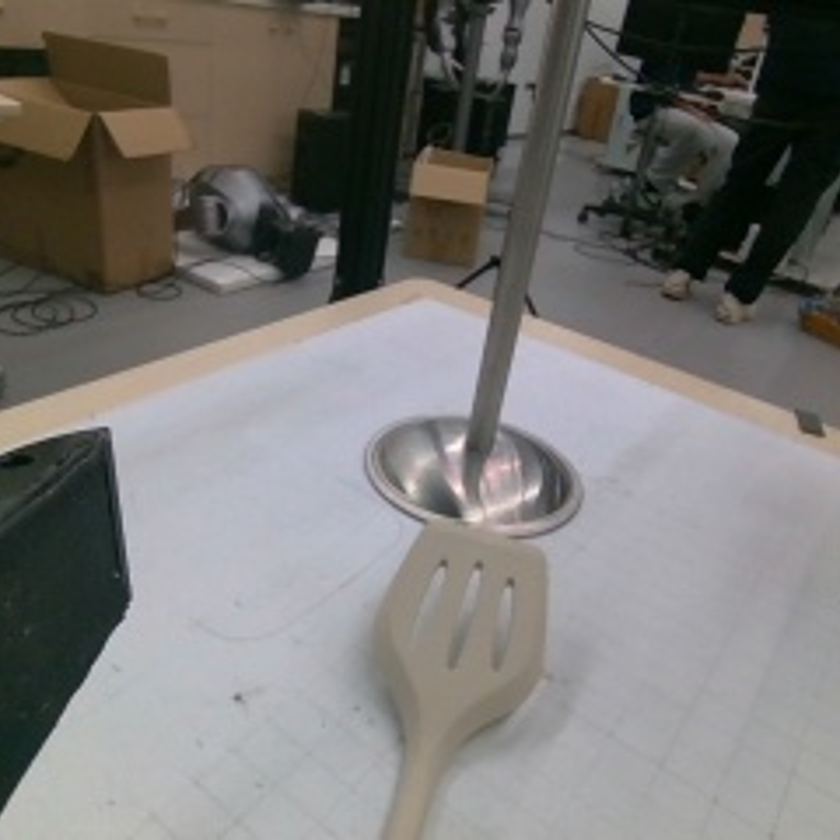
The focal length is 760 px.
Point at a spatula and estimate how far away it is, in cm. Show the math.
Position in the image: (463, 614)
Endpoints: (390, 679), (534, 686)
Size in the image = sqrt((534 - 390)^2 + (686 - 679)^2) = 144 px
Real size ≈ 6.4 cm
Distance = focal length * real size / size in the image = 760 * 6.4 / 144 = 33.8 cm
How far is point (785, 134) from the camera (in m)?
2.72
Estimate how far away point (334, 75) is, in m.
3.52
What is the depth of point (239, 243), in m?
2.64
